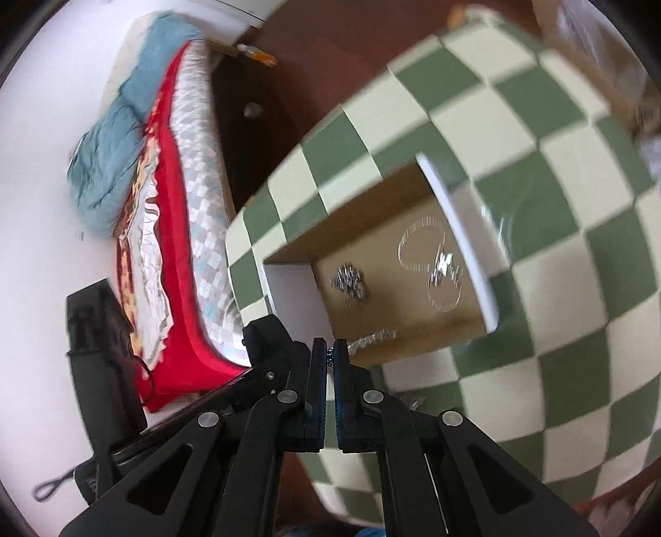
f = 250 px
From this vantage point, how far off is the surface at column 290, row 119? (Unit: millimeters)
~933 millimeters
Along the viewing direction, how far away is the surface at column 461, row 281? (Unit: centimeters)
~19.6 centimeters
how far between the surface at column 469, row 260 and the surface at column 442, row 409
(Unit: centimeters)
~16.1 centimeters
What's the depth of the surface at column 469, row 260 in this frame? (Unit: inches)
~5.1 inches
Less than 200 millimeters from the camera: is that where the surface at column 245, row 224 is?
no
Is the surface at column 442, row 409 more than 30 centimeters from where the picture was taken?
no
